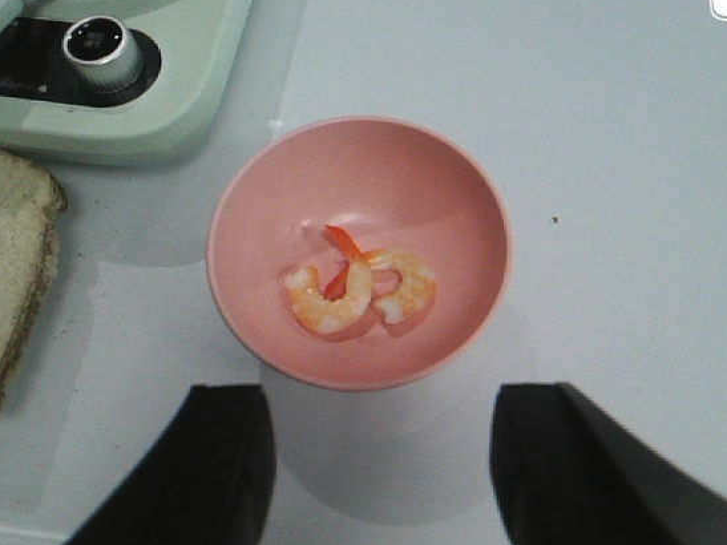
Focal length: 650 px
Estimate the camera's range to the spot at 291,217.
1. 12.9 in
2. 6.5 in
1.
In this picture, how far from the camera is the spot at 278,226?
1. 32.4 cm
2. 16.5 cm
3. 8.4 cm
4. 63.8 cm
1.
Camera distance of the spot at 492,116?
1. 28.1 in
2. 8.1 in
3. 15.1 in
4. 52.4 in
3.
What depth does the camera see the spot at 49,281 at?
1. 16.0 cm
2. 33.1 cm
2.
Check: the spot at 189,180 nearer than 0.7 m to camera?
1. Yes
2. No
1.
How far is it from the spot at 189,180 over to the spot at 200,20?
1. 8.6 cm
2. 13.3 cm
1.
